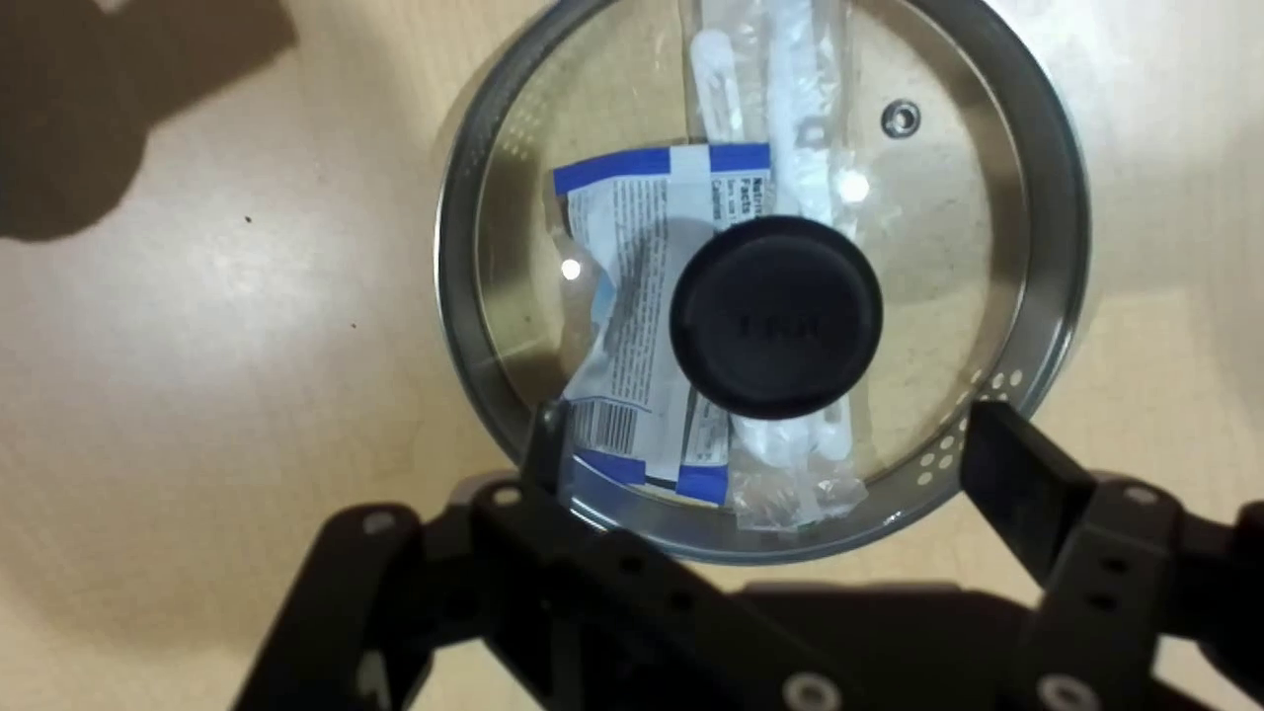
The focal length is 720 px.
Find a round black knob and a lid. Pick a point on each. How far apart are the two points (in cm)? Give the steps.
Round black knob: pixel (778, 294), depth ≈ 17.9 cm
Lid: pixel (665, 129), depth ≈ 25.0 cm
Offset in the image plane ≈ 6.8 cm
Depth offset = 25.0 - 17.9 = 7.1 cm
Total distance = √(offset in the image plane² + depth offset²) = √(6.8² + 7.1²) = 9.8 cm
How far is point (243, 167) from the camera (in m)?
0.261
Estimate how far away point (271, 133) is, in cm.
25.8
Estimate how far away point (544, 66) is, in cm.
24.5
